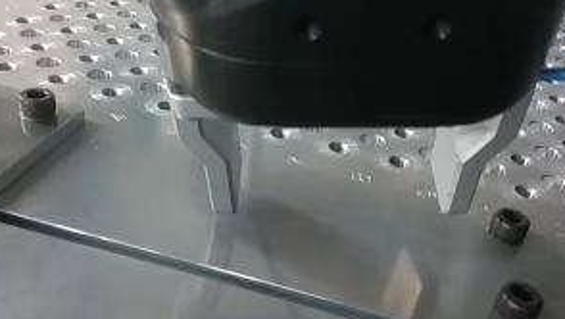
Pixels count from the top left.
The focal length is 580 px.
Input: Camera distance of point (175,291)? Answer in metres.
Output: about 0.128 metres
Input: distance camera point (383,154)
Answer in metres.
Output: about 0.190 metres
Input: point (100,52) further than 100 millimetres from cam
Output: yes
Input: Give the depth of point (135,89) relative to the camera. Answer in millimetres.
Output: about 206 millimetres
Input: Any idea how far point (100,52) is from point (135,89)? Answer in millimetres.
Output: about 33 millimetres
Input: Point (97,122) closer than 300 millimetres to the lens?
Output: yes
